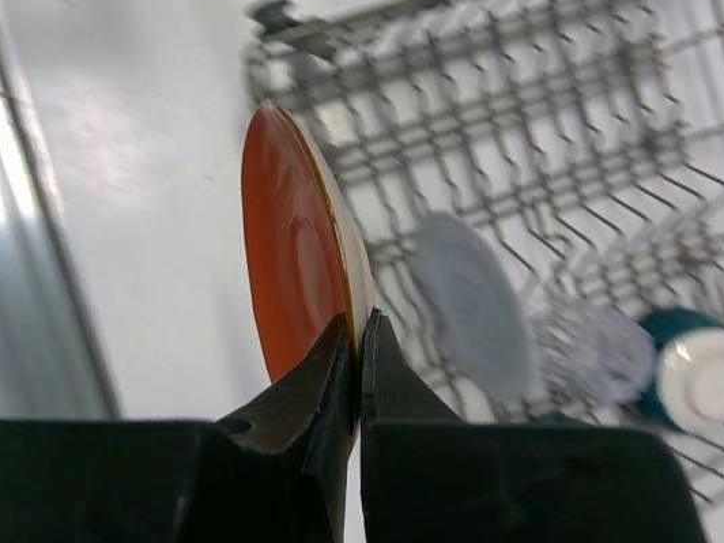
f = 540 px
> Going by depth from the camera, is the point at (22, 523) the nearer one relative to the point at (540, 8)?
yep
> Going by depth from the camera, is the point at (278, 94) the nearer one relative to the point at (459, 245)?
nope
> Going by depth from the camera, is the point at (651, 418) the nearer one relative to the point at (306, 215)?
nope
> Estimate depth: the point at (215, 17). Round it. Write numbers in words.
forty-two centimetres
> For the log: distance between the point at (215, 17) and the point at (540, 8)? Round it. Write numbers in words.
twenty-eight centimetres
